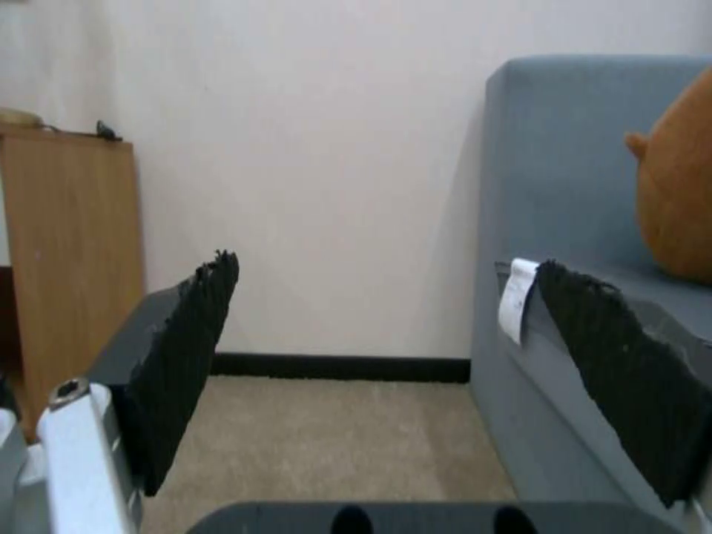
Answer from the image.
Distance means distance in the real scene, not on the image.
The point at (207, 27) and the point at (621, 30): distance?
96.5 centimetres.
In three-dimensional space, how far apart are the point at (431, 334) and the point at (663, 65)?
62.8 centimetres.
What's the depth to the point at (207, 27)?
84.7 centimetres.
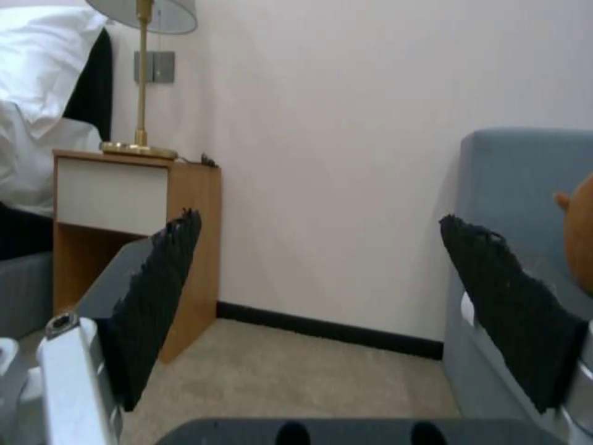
The point at (433, 370) and the point at (274, 219): distance?
66.3 centimetres.
In three-dimensional space, how far apart are the point at (187, 89) and the point at (546, 77)?
123.6 centimetres.
What's the depth to the point at (274, 219)?
113.3 centimetres.
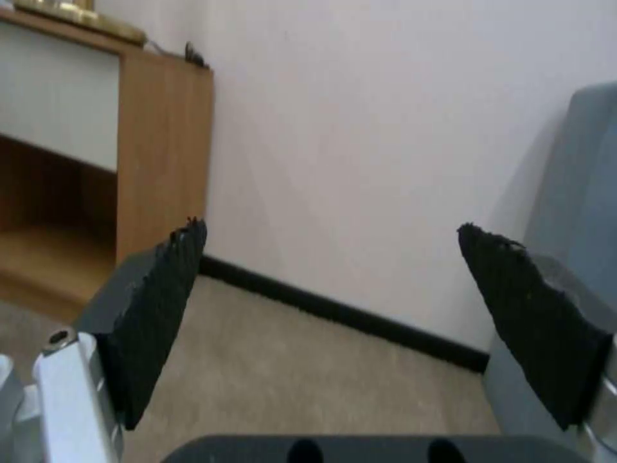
The point at (126, 76) and the point at (292, 123): distance?
39.8 centimetres.
In three-dimensional space, how far apart are the point at (240, 137) and the point at (21, 82)?
43.9 centimetres.
What's the depth to the point at (429, 323)?
85.5 centimetres.
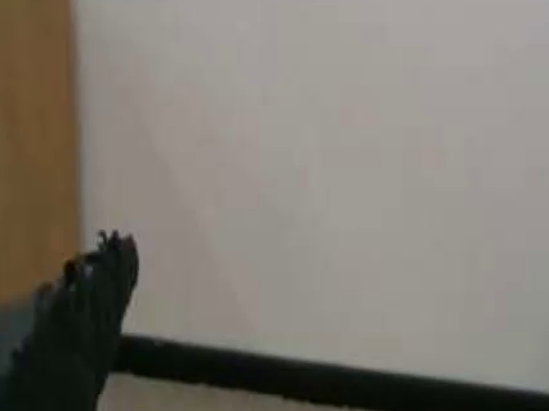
The point at (339, 146) and the point at (383, 209): distance?
9.0 centimetres.
In three-dimensional space, how far apart are the point at (517, 352) and the point at (59, 117)?
67.9 centimetres.
What's the depth to the point at (259, 134)?
89.9 centimetres.
